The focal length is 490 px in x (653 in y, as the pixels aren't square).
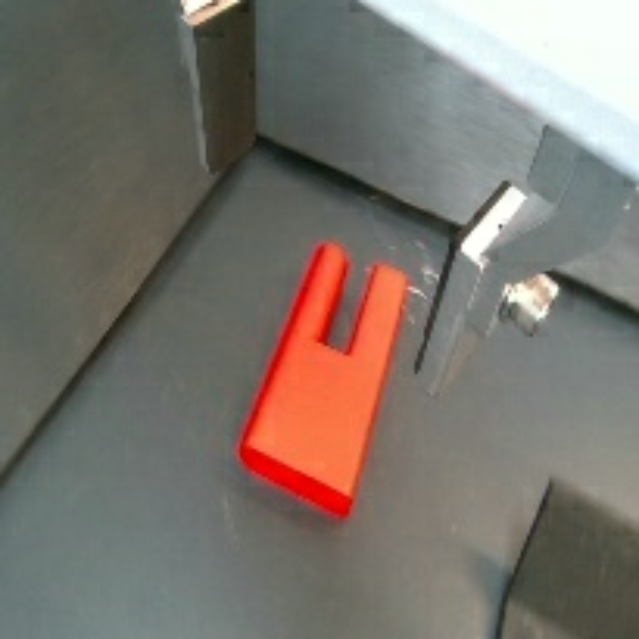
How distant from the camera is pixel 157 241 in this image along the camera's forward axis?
0.27m

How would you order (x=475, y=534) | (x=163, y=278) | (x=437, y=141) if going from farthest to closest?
(x=437, y=141)
(x=163, y=278)
(x=475, y=534)

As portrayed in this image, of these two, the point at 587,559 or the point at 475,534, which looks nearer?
the point at 587,559

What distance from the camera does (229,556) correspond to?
0.20 m

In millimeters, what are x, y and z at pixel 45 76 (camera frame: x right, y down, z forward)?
(-131, -88, 227)

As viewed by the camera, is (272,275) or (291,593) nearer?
(291,593)

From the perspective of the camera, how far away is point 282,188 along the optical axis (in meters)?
0.32

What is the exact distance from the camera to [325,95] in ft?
1.02

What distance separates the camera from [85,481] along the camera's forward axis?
21.0cm

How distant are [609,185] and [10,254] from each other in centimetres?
22.5

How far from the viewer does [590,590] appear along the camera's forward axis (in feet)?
0.62

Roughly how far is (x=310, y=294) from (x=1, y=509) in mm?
158

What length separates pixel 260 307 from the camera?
0.874ft

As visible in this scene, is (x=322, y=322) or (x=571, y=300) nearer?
(x=322, y=322)

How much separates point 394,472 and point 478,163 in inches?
5.86

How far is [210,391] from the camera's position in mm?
238

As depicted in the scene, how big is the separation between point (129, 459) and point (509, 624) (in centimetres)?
16.9

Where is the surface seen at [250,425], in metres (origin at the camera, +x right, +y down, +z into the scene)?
(-0.030, 0.035, 0.212)

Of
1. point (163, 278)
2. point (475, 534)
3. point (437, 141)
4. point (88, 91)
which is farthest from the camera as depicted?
point (437, 141)

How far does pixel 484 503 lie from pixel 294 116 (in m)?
0.21

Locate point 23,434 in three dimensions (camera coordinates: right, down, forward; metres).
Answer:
(-0.132, 0.038, 0.207)

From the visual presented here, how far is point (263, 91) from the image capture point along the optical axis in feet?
1.06

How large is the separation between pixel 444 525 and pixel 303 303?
10.1 cm
